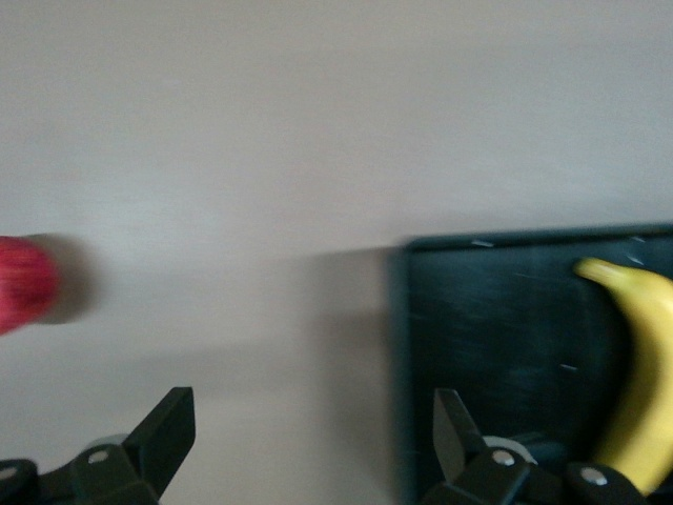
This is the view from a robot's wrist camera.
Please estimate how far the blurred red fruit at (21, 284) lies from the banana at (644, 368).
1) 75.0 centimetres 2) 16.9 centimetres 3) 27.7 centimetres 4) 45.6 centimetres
4

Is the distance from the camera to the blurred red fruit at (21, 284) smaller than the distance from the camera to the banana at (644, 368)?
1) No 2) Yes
2

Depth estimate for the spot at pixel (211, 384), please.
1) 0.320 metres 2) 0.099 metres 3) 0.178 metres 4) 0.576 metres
1

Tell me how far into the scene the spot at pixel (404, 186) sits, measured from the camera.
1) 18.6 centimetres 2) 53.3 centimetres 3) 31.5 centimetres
3

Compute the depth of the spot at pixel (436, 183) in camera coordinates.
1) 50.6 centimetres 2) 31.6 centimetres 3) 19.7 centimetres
2

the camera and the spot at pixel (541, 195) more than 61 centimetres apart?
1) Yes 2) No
2

